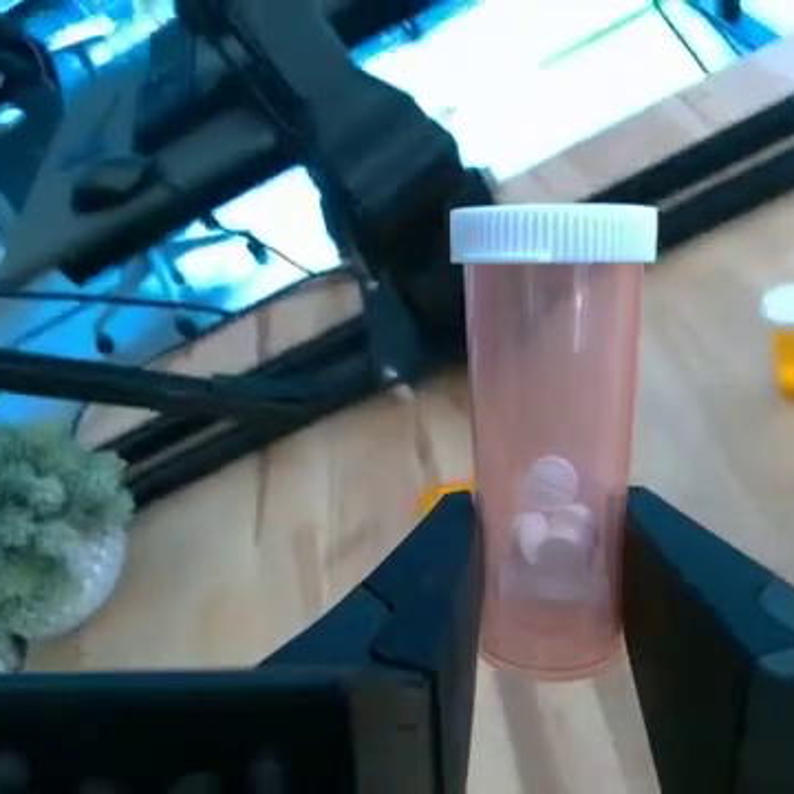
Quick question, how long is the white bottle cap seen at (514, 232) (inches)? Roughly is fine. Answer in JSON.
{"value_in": 1}
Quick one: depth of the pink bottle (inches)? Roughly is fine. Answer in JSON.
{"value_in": 3}
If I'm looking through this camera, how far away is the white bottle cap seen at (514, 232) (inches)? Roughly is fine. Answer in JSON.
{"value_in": 3}
